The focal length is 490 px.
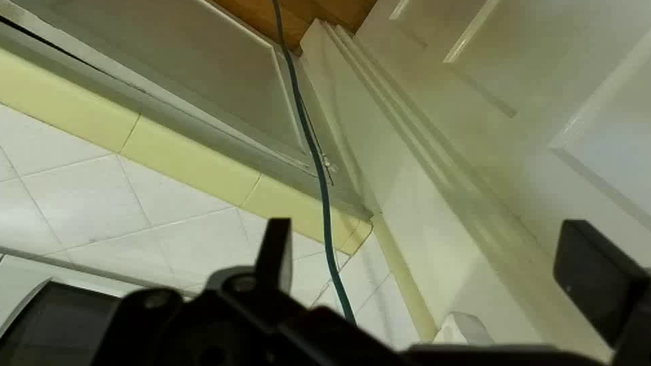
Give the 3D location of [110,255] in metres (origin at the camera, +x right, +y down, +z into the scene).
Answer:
(-0.275, 0.093, 0.633)

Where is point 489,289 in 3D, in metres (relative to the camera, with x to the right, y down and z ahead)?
(0.157, 0.102, 0.470)

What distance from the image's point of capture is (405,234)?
61.8cm

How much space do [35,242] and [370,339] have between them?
0.630m

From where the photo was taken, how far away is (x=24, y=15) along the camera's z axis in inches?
23.15

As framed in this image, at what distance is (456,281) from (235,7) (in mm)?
1222

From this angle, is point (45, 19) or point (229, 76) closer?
point (45, 19)

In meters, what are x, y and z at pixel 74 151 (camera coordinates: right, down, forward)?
(-0.280, -0.036, 0.553)

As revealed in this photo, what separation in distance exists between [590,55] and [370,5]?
39.35 inches

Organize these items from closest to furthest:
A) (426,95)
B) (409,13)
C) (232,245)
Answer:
(232,245) < (426,95) < (409,13)

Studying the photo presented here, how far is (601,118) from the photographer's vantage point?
0.617 metres

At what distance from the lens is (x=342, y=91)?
3.419ft

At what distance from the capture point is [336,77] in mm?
1124

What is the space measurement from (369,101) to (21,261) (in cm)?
59.1

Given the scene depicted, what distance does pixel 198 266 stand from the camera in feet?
2.183

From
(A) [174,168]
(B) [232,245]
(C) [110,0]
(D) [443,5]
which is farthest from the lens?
(D) [443,5]

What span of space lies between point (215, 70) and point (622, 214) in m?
0.656

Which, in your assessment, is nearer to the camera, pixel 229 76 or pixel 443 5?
pixel 229 76

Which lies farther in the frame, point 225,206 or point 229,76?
point 229,76

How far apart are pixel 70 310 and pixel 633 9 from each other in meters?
0.792

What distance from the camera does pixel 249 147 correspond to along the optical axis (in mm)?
670

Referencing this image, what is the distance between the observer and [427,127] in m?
0.874

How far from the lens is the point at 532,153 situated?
691mm
